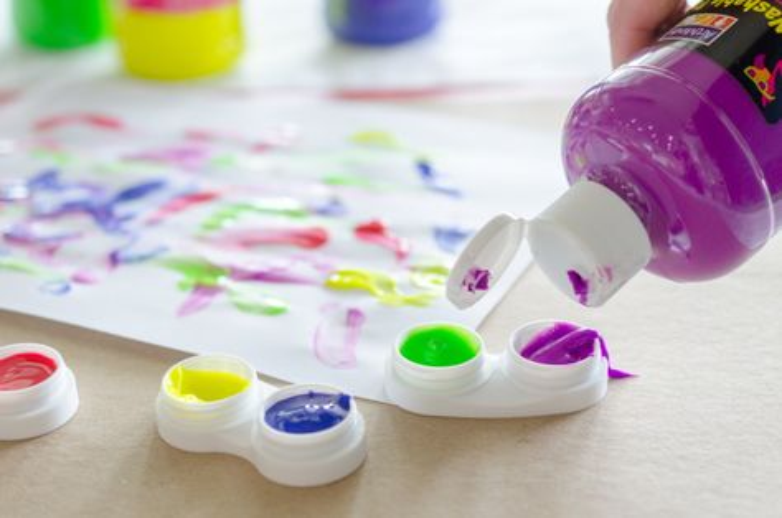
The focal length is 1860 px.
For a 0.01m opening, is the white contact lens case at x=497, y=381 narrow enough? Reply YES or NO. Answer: NO
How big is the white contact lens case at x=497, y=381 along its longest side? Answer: approx. 0.064m
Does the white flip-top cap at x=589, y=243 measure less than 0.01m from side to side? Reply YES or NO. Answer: NO
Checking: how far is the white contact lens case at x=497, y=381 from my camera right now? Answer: approx. 0.541m
